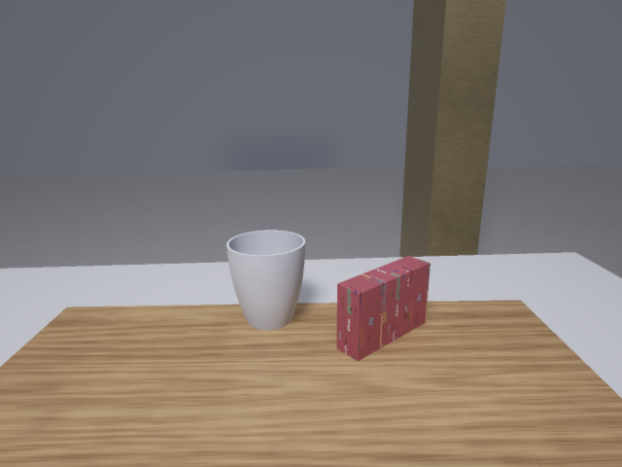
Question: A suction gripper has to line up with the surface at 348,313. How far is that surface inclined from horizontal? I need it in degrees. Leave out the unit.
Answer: 90

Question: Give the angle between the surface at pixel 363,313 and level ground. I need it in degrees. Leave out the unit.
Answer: 90

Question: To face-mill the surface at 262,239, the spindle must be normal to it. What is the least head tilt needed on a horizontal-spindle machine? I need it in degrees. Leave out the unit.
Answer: 2

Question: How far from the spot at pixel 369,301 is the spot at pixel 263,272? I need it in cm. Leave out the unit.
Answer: 8.6

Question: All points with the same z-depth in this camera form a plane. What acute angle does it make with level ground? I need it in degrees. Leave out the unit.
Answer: 72

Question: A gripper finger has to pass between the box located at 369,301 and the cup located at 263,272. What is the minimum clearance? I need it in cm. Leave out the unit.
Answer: 4.4

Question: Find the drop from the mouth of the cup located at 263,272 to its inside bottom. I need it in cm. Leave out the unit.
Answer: 7.0

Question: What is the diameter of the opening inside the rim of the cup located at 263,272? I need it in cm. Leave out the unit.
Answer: 6.3

